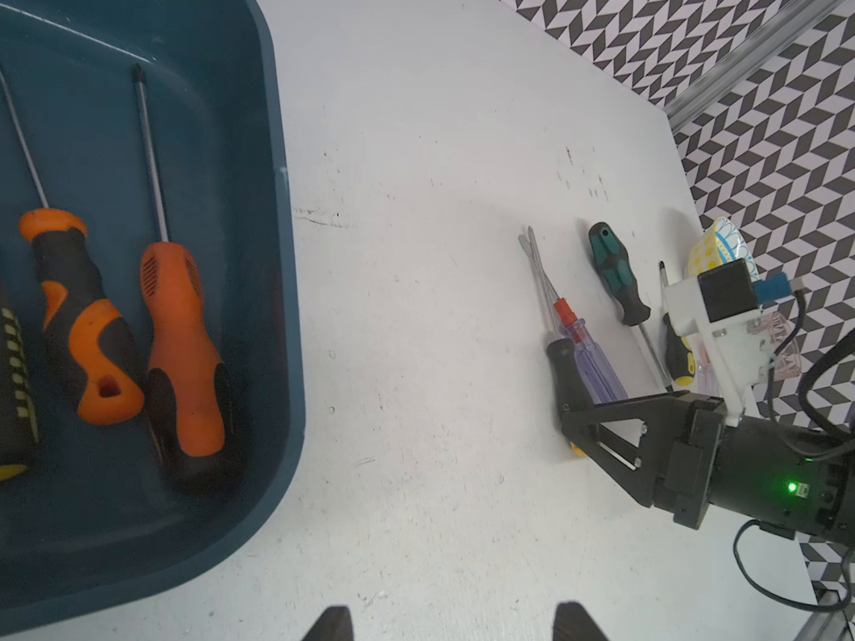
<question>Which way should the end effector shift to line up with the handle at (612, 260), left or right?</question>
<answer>right</answer>
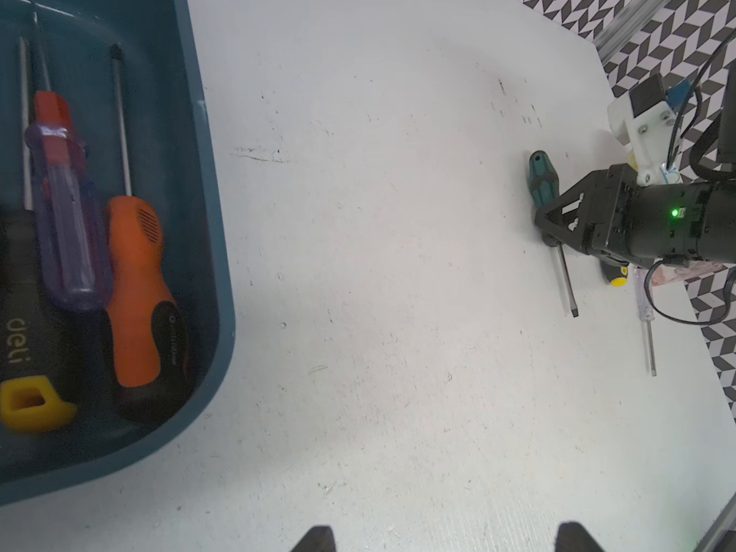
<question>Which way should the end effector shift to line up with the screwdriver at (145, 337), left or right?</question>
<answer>left</answer>
